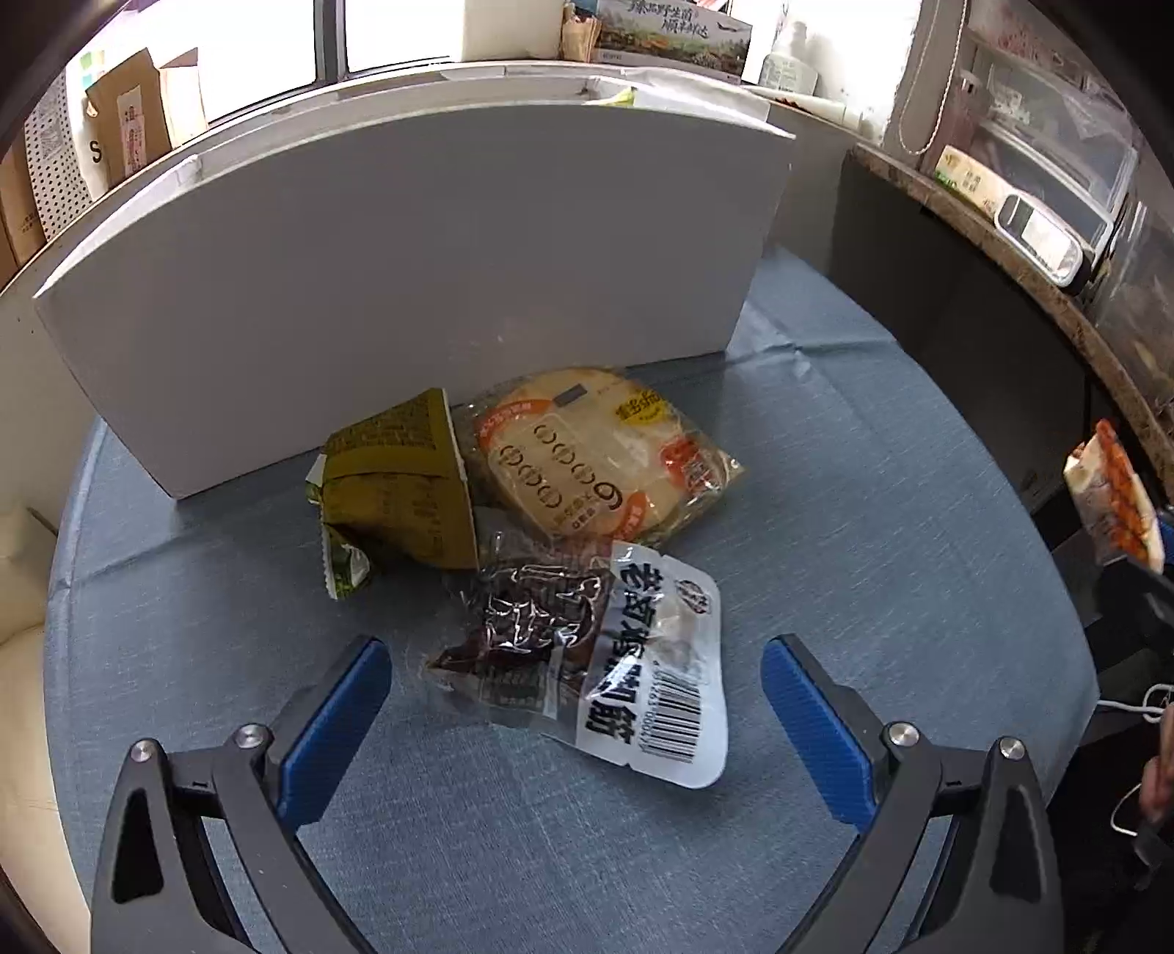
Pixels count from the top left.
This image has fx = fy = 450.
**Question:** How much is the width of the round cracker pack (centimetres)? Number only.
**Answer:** 8.1

